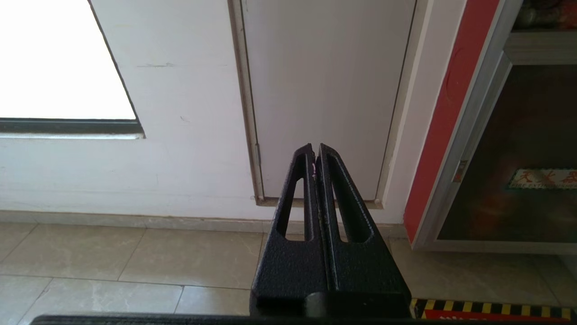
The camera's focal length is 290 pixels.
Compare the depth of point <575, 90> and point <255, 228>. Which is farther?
point <255, 228>
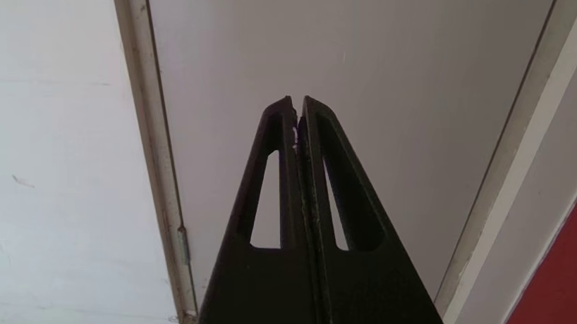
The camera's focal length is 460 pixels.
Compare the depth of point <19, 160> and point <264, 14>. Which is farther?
point <19, 160>
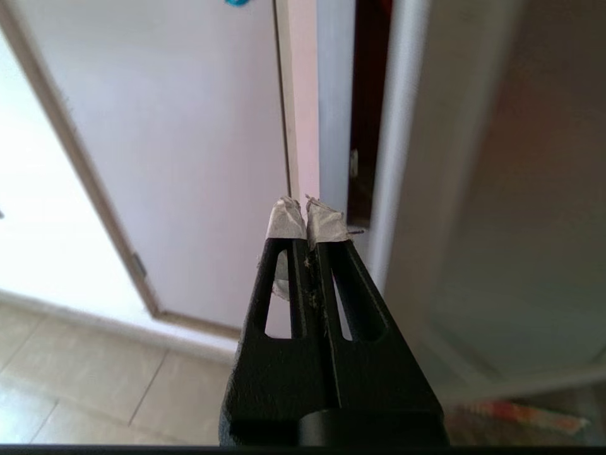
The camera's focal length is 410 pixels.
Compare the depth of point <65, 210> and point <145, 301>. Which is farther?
point <145, 301>
